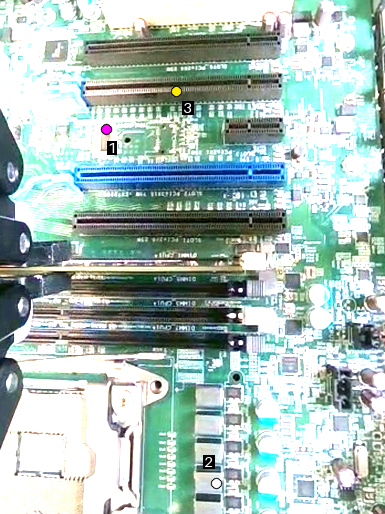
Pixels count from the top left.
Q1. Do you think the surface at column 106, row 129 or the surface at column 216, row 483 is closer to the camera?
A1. That would be the surface at column 216, row 483.

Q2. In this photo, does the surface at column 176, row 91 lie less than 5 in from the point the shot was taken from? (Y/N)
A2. N

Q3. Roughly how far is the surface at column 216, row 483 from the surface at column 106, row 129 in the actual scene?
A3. Around 6.2 in, point to point.

